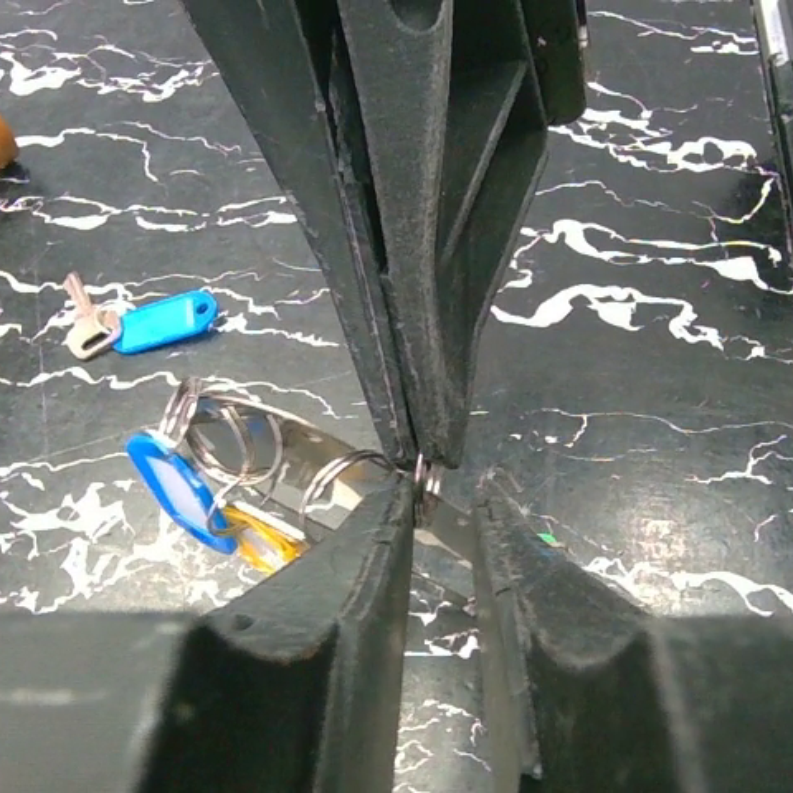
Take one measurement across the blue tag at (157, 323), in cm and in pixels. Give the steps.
Actual size ≈ 4.3 cm
Edges: (121, 334), (216, 306)
Apparent size = √((216 - 121)² + (334 - 306)²) = 99 px
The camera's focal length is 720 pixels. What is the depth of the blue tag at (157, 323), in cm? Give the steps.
Distance = focal length × actual size / apparent size = 720 × 4.3 / 99 = 31.3 cm
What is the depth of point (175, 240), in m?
0.341
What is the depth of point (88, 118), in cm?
39.2
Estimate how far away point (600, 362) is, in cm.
29.6
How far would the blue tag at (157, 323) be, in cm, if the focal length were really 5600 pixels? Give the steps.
Distance = focal length × actual size / apparent size = 5600 × 4.3 / 99 = 243.2 cm
